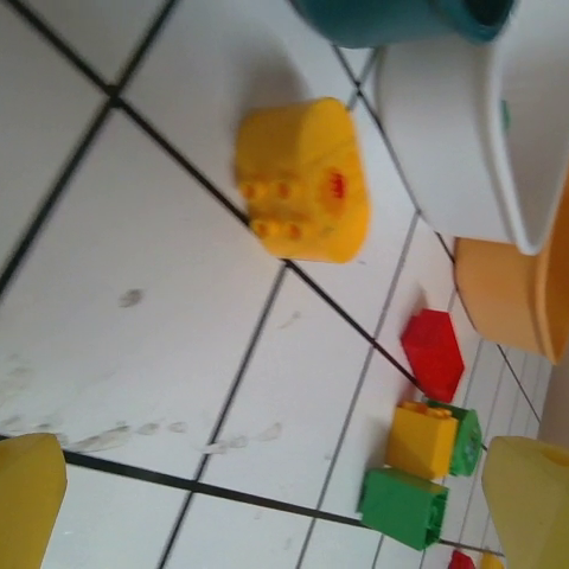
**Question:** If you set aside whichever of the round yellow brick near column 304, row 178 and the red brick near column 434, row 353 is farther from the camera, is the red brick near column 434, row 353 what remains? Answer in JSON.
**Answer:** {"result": "no"}

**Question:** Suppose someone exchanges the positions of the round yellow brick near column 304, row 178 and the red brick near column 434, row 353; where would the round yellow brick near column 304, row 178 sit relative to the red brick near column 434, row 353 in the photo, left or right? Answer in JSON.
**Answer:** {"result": "right"}

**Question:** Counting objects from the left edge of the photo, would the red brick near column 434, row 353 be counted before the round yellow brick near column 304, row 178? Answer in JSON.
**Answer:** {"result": "no"}

